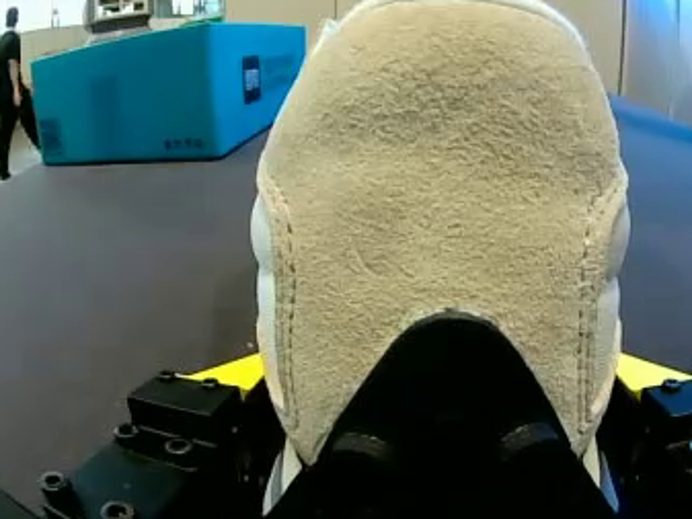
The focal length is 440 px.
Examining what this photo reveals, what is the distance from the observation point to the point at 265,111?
1.787 feet

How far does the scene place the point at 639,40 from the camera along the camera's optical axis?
5.169ft

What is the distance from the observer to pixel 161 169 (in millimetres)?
421

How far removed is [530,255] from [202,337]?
154 mm

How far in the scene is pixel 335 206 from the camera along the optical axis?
0.251 ft

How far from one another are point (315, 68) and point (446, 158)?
30 millimetres

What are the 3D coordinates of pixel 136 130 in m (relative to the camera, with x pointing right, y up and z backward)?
(-0.241, 0.130, -0.433)

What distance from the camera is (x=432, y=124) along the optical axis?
7.0 centimetres

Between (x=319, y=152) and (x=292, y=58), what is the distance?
626 mm

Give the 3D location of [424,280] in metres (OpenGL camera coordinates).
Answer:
(0.013, -0.004, -0.073)

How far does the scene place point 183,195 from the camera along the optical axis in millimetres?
346

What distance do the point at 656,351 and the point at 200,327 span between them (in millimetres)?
194

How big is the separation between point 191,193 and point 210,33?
16.3cm

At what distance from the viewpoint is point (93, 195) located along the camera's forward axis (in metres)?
0.362

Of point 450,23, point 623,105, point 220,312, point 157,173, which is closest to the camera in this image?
point 450,23

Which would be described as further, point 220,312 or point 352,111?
point 220,312

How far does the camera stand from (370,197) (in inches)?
2.94

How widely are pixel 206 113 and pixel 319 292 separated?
0.390 metres

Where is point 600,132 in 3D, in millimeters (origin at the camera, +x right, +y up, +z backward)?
(46, 23, -67)

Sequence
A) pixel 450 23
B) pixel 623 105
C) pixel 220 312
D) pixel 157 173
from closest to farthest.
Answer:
pixel 450 23 < pixel 220 312 < pixel 157 173 < pixel 623 105

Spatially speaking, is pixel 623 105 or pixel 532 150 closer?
pixel 532 150

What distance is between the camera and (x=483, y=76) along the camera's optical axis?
0.066 m

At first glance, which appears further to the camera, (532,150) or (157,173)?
(157,173)
